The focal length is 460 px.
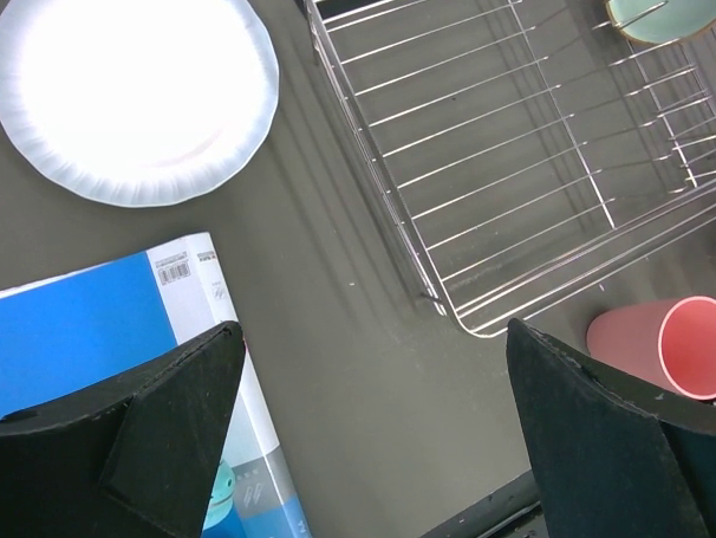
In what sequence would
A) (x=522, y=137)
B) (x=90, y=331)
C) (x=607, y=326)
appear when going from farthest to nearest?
1. (x=522, y=137)
2. (x=607, y=326)
3. (x=90, y=331)

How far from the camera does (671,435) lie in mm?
64

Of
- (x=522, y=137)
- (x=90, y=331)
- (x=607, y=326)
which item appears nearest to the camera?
(x=90, y=331)

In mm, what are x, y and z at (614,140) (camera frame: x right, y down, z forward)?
(265, -133, 466)

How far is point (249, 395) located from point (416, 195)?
0.227 m

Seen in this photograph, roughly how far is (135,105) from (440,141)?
266 mm

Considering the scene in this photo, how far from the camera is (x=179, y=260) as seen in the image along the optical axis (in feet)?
1.232

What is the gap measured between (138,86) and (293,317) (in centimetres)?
23.0

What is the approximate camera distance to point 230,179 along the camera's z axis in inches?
15.83

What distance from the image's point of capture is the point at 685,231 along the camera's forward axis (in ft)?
1.540

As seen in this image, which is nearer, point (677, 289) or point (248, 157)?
point (248, 157)

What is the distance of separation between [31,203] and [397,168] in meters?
0.307

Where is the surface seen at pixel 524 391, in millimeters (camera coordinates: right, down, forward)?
(47, 35, 129)

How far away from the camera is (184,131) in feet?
1.260

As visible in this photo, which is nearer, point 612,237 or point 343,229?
point 343,229

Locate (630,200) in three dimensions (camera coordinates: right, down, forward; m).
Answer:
(0.279, -0.070, 0.462)

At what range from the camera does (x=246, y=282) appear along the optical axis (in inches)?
15.57

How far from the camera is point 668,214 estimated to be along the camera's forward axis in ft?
1.537

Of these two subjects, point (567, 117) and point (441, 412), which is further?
point (567, 117)

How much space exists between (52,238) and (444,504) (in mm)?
401

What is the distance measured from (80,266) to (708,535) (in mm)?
419

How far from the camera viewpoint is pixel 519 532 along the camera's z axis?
41.0cm

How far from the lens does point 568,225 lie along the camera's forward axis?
0.449 m
